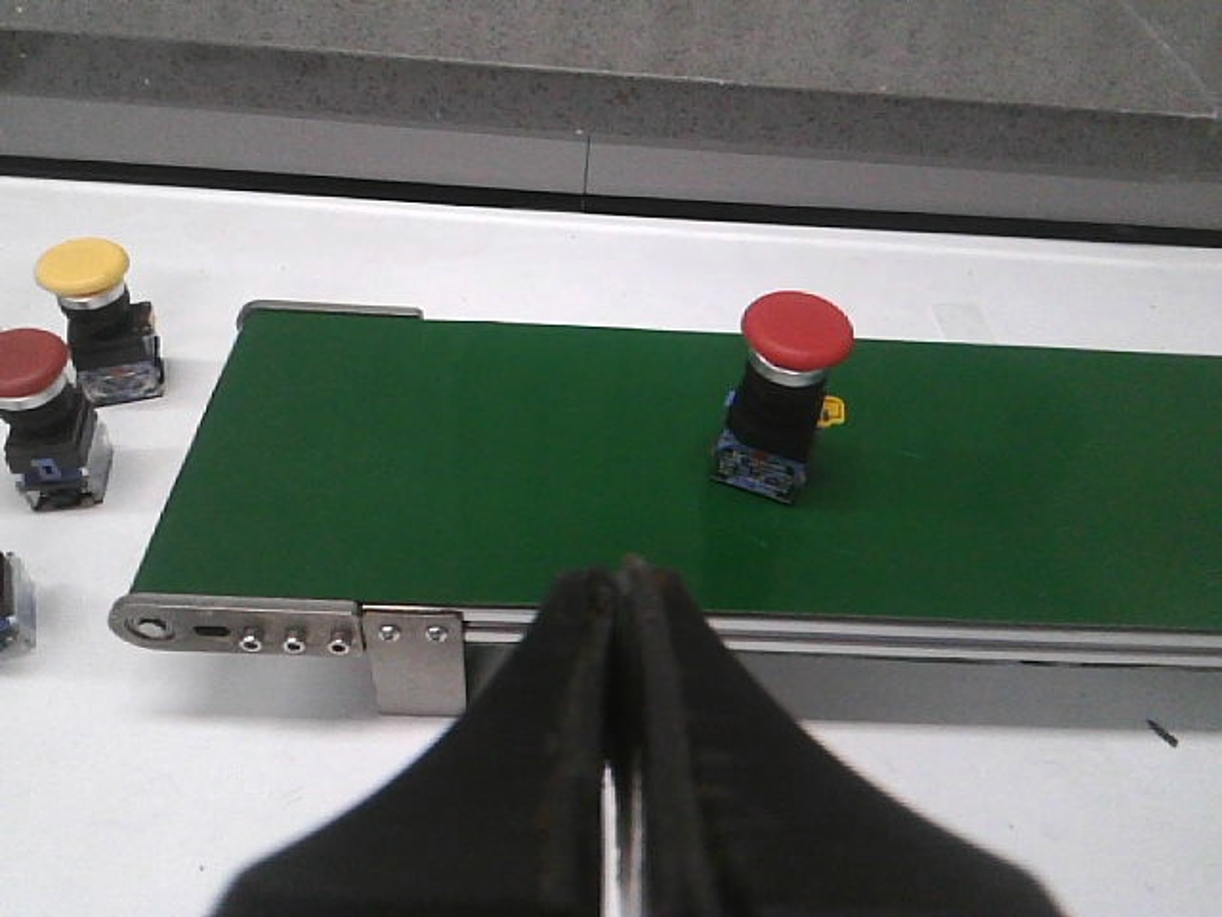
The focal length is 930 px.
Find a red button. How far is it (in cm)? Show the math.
Position in the image: (799, 333)
Endpoints: (743, 317), (852, 345)
Size in pixels = √((852 − 743)² + (345 − 317)²) = 113 px
Physical size ≈ 3.8 cm
Distance = focal length × physical size / size in pixels = 930 × 3.8 / 113 = 31.3 cm
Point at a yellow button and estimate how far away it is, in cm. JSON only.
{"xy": [83, 266], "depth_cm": 41.3}
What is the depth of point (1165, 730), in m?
0.38
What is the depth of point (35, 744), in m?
0.34
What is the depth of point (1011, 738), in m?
0.37
